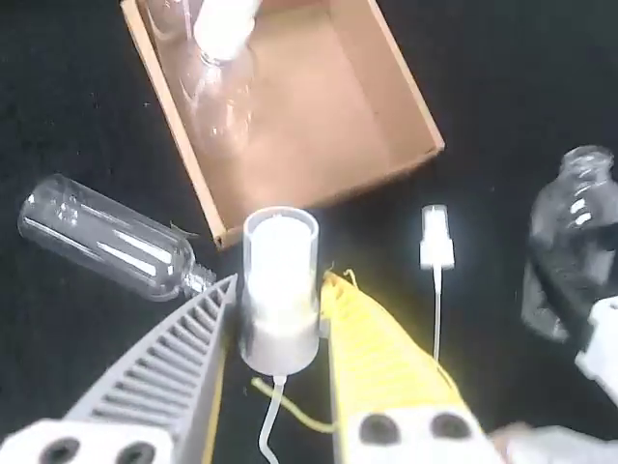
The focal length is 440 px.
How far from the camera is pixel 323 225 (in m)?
0.33

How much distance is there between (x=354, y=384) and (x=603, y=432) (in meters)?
0.34

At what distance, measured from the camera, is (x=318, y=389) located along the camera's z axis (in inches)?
11.75

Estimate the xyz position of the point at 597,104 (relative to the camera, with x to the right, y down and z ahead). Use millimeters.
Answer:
(269, -110, 396)

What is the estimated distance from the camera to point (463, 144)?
365 mm

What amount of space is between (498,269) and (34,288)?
33.4cm

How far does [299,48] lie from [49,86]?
193mm

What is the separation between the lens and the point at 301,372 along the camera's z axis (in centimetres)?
29.9

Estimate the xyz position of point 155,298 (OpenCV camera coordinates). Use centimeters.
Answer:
(-9.4, 4.7, 28.8)

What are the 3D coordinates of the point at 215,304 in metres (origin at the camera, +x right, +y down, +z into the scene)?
(-0.023, 0.021, 0.120)

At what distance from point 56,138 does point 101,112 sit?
3.7 cm

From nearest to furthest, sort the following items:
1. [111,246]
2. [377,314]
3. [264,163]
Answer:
[377,314] → [111,246] → [264,163]

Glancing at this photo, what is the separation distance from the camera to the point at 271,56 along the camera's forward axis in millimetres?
355

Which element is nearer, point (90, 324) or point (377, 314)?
point (377, 314)

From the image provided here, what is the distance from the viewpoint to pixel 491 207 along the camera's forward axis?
1.165ft

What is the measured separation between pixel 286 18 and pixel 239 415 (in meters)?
0.31

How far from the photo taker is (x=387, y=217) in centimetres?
33.8

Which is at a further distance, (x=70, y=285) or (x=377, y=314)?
(x=70, y=285)

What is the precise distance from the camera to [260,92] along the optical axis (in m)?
0.35

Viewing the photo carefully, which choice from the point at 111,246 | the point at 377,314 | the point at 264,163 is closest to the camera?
the point at 377,314

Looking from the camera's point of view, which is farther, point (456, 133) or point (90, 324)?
point (456, 133)

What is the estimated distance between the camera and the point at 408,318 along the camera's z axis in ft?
1.05
